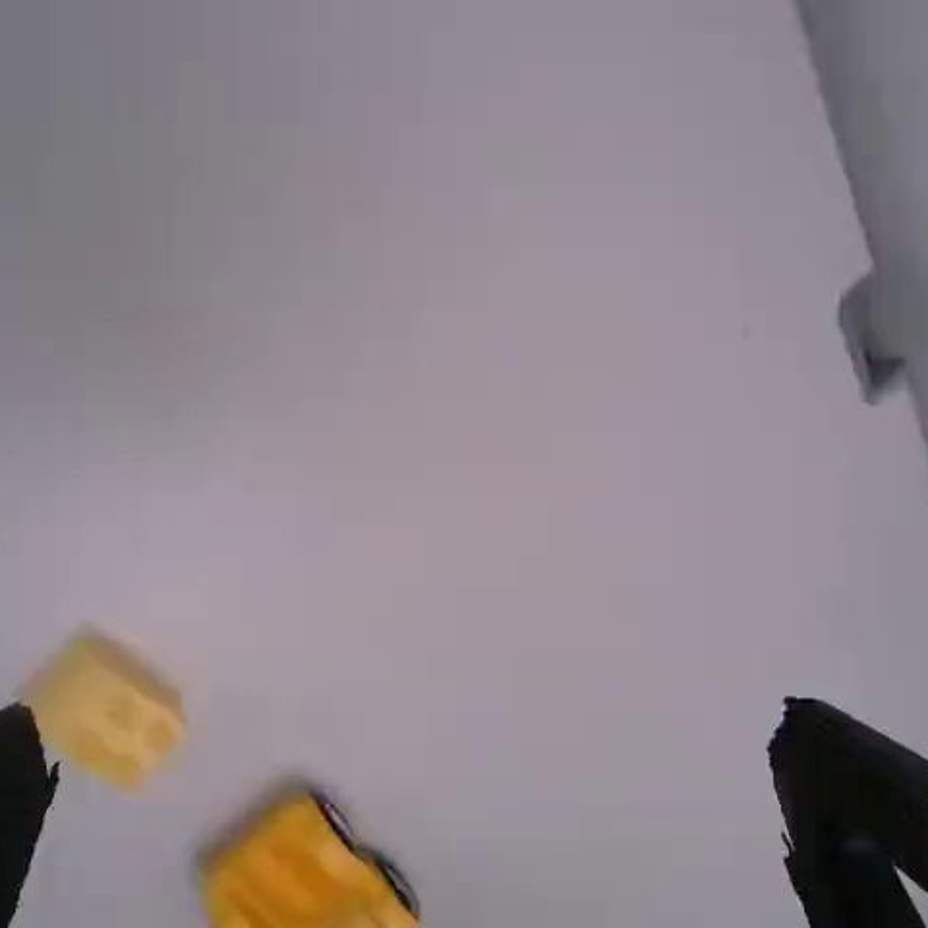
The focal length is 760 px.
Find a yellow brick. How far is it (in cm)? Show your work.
Pixel: (109, 714)
Edges: (46, 662), (164, 761)
Size in the image = sqrt((164 - 46)^2 + (761 - 662)^2) = 154 px
Physical size: about 5.4 cm
Depth = focal length * physical size / size in the image = 760 * 5.4 / 154 = 26.6 cm
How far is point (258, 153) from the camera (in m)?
0.248
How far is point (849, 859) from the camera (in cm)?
8.2
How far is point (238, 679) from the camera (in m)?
0.289
